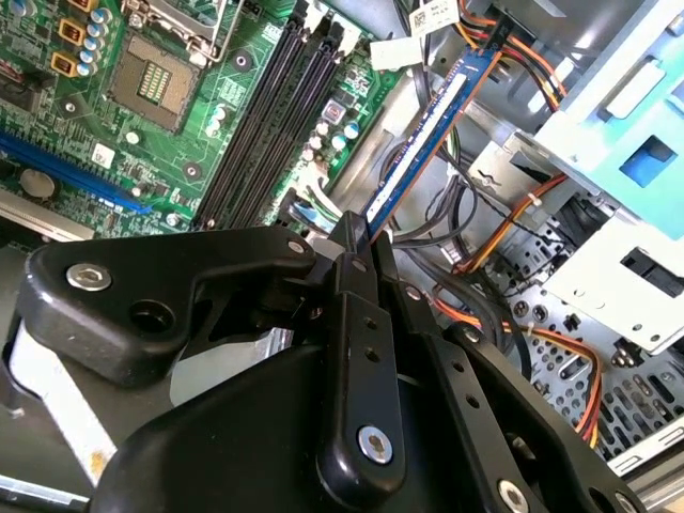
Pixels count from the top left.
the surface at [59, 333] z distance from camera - 64mm
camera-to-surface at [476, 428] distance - 75mm
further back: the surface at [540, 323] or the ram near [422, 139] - the surface at [540, 323]
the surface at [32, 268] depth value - 65mm
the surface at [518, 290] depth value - 291mm
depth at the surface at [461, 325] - 118mm
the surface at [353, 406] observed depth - 67mm
